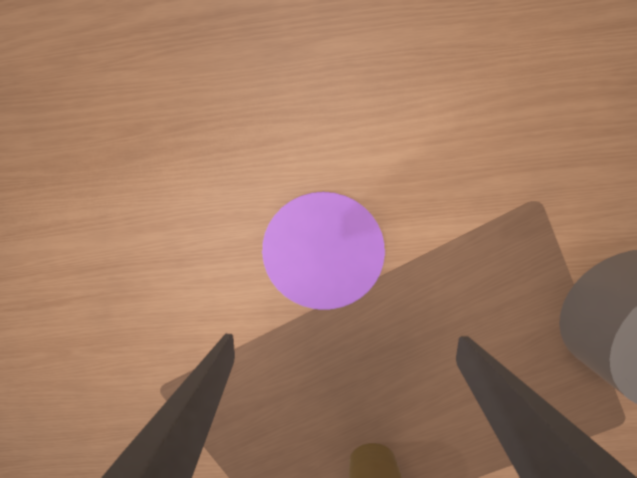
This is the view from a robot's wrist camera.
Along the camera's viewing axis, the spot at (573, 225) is 0.237 m out.
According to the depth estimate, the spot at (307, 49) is 0.212 m from the camera.
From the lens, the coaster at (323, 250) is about 0.245 m away.
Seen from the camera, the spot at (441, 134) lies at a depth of 0.223 m.
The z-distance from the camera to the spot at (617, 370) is 0.214 m.
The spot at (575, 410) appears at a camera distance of 0.281 m.
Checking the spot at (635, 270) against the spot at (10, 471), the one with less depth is the spot at (635, 270).
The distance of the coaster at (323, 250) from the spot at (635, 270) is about 0.232 m.
